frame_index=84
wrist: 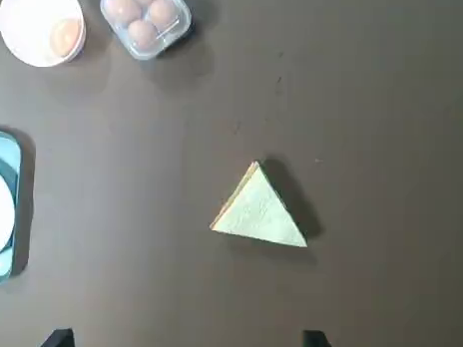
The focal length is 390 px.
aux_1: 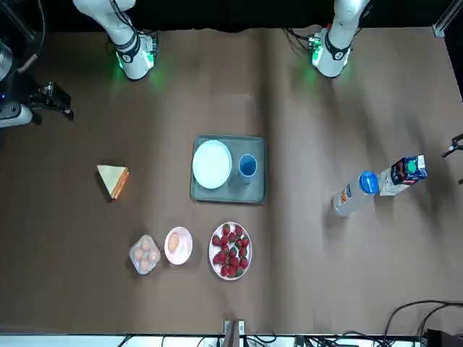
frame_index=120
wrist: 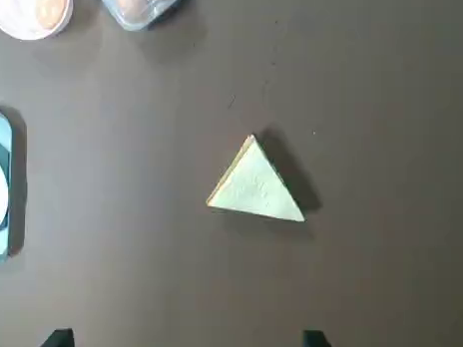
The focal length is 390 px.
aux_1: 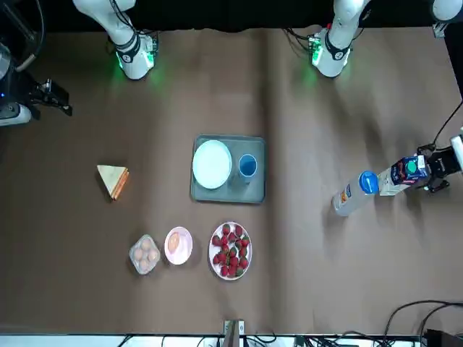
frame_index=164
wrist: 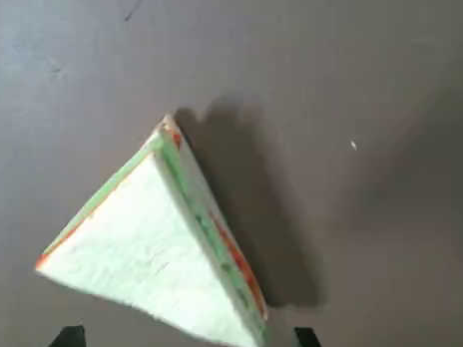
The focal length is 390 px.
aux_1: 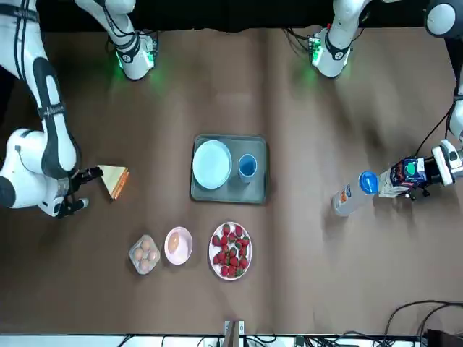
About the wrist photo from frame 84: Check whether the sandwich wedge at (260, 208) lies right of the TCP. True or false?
True.

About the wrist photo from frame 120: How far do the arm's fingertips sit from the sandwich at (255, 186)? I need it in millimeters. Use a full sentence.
The sandwich at (255, 186) lies roughly 413 millimeters from the fingertips.

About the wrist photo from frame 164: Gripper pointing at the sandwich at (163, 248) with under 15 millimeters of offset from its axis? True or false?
False.

